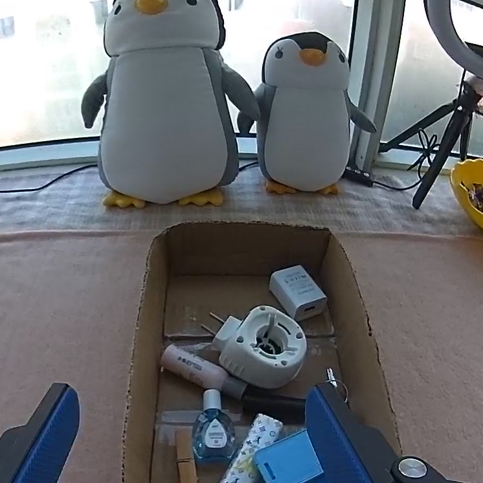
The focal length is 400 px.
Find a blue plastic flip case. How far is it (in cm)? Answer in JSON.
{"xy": [288, 469], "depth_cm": 24.5}
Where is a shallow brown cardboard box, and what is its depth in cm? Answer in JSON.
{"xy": [144, 307], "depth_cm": 30.3}
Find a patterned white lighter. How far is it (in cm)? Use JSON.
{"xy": [243, 463], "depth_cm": 25.4}
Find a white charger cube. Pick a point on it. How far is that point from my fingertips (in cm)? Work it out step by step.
Where the fingertips would meet: pixel (193, 388), depth ≈ 13.1 cm
White charger cube: pixel (296, 290), depth ≈ 34.9 cm
Forward = object depth - fingertip depth = 34.9 - 13.1 = 21.8 cm
Right of the fingertips ≈ 9.2 cm
Down from the fingertips ≈ -3.0 cm
Distance = sqrt(forward^2 + right^2 + down^2) = sqrt(21.8^2 + 9.2^2 + (-3.0)^2) = 23.9 cm
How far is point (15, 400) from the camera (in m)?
0.307
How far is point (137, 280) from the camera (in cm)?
40.5
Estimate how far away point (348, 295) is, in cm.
32.0
